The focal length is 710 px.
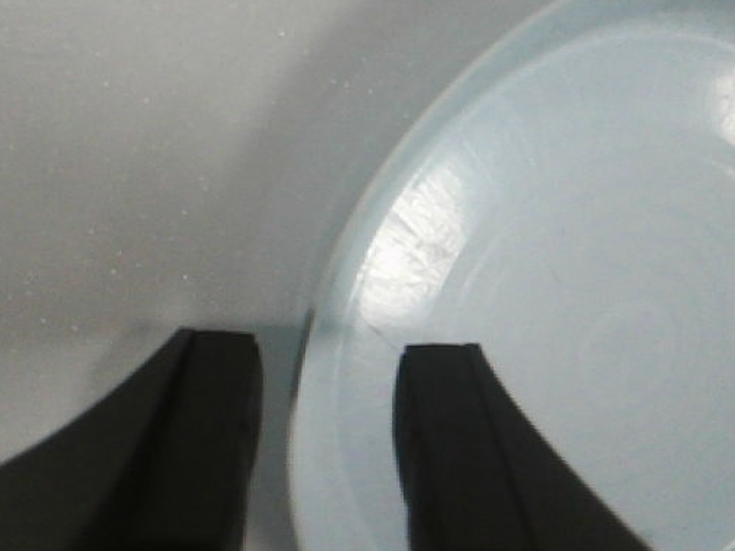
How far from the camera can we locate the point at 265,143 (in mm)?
140

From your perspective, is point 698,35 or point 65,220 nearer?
point 65,220

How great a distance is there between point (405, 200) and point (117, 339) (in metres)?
0.064

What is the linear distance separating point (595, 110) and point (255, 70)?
7.4cm

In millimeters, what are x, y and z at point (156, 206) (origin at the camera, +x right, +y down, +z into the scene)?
(-41, -13, 136)

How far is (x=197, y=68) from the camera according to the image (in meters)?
0.131

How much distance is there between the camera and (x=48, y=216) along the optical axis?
129mm

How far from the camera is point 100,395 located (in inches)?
5.62

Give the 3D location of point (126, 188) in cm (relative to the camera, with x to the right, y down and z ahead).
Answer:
(-4.6, -1.6, 13.3)

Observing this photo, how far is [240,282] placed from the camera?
0.146 m

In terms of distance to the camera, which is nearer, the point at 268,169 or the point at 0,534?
the point at 0,534

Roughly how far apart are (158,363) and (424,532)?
0.146 ft

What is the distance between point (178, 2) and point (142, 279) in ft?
0.175

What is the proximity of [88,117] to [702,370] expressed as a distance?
16.0 cm

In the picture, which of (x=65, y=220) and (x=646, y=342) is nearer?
(x=65, y=220)

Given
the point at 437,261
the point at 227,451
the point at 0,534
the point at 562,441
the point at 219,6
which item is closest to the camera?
the point at 0,534

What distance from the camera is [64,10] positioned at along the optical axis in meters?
0.120

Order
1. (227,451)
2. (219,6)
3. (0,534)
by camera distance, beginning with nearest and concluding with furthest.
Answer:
(0,534) → (227,451) → (219,6)

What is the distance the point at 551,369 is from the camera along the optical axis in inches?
6.68

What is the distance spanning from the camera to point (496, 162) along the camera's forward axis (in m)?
0.149

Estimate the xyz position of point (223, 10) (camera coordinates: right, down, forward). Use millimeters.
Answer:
(-27, -49, 129)

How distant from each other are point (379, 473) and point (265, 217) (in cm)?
6.1

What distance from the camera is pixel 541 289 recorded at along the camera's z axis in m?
0.163
